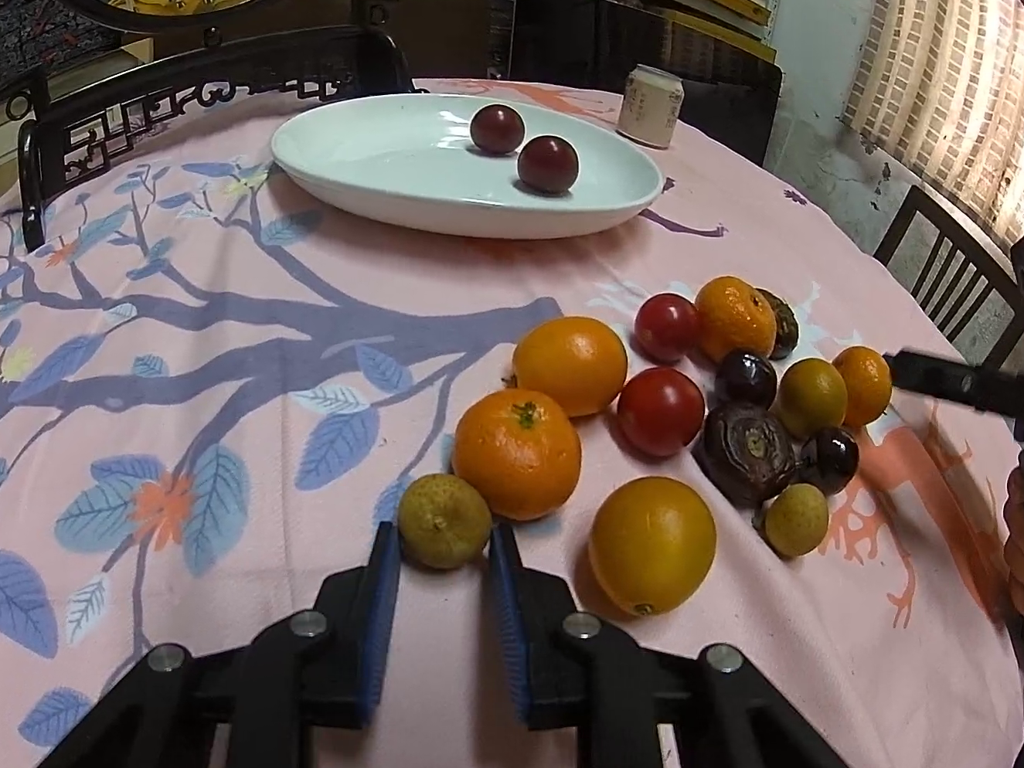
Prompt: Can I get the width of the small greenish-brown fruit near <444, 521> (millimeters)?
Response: about 24 millimeters

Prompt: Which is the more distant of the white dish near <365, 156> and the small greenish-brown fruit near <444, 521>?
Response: the white dish

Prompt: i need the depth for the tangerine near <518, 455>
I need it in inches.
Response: about 4.8 inches

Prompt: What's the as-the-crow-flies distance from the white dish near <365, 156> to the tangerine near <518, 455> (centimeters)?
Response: about 27.4 centimeters

